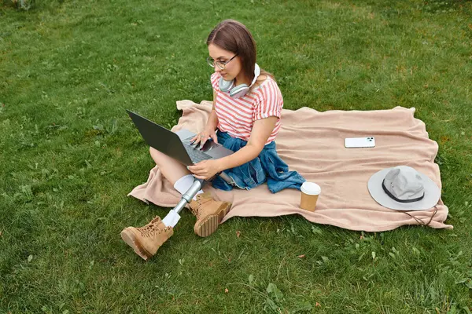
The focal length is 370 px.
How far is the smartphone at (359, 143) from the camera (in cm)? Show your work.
Edge pixels: (344, 142), (375, 142)
Actual span across the line of sight ≈ 34.2 cm
Apparent span = 375 - 344 = 31 px
Depth = focal length * actual span / apparent span = 370 * 34.2 / 31 = 408.2 cm
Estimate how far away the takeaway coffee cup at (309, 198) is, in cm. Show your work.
Edge pixels: (310, 181), (310, 211)
Actual span across the line of sight ≈ 25.1 cm
Apparent span = 211 - 181 = 30 px
Depth = focal length * actual span / apparent span = 370 * 25.1 / 30 = 309.6 cm
